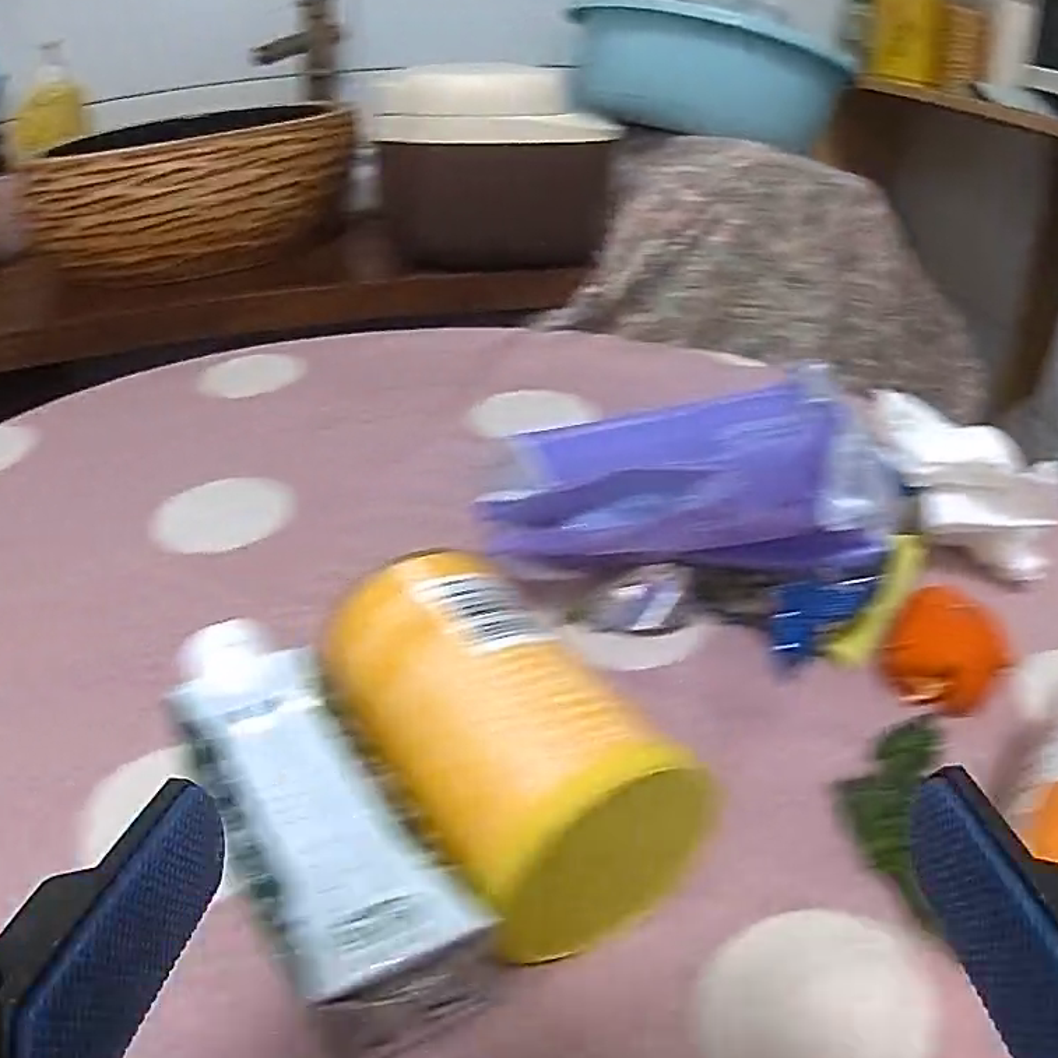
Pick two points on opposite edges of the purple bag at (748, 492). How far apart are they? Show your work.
True size: about 15.2 cm
Edges: (489, 553), (891, 459)
Size in the image = sqrt((891 - 489)^2 + (553 - 459)^2) = 413 px
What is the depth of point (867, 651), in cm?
32.9
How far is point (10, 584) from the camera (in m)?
0.338
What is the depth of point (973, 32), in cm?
92.0
